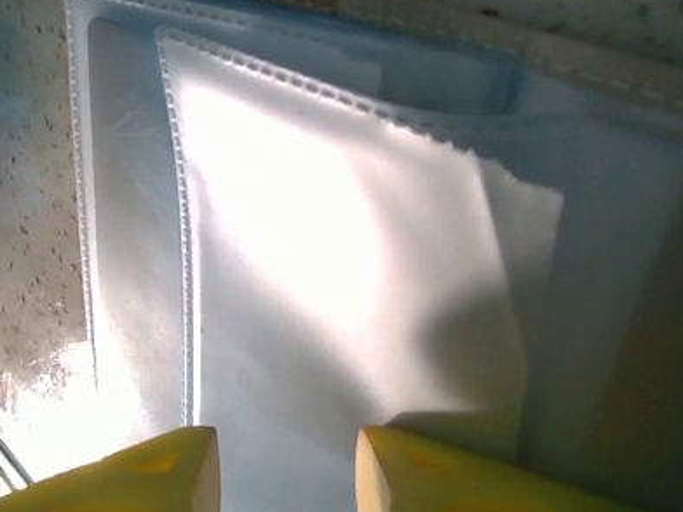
Q: Compute the depth of the sleeves near <330, 253> in camera coordinates. Roughly is fine.
A: 9 centimeters
Q: What distance is the spot at <377, 72> from the camera at? Roughly is fine.
A: 8 centimeters
Q: How much is the distance from the spot at <187, 349> to the sleeves near <330, 253>? Roughly is fine.
A: 5 centimeters
Q: So how far away from us is the spot at <382, 225> in this picture? Roughly is fine.
A: 8 centimeters
Q: From where this photo was taken, how far away is the spot at <412, 289>? Roughly is fine.
A: 8 centimeters
Q: Could you check which is nearer to the camera, the spot at <600, 281> or the spot at <187, 349>?
A: The spot at <600, 281>
